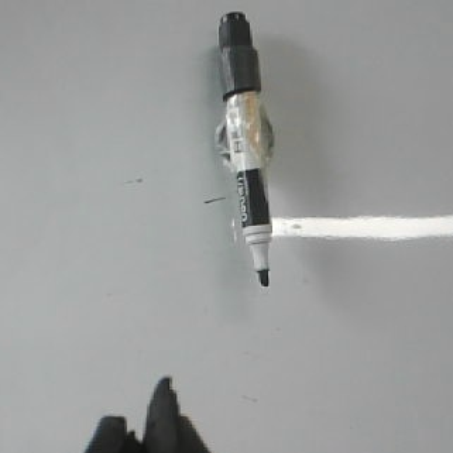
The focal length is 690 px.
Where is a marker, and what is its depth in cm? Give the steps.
Pixel: (249, 133)
Edges: (229, 152), (270, 145)
Apparent size = √((270 - 229)² + (152 - 145)²) = 42 px
Actual size ≈ 2.1 cm
Distance = focal length · actual size / apparent size = 690 · 2.1 / 42 = 34.5 cm
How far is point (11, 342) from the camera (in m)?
0.381
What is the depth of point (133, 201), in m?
0.375
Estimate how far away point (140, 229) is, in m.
0.376
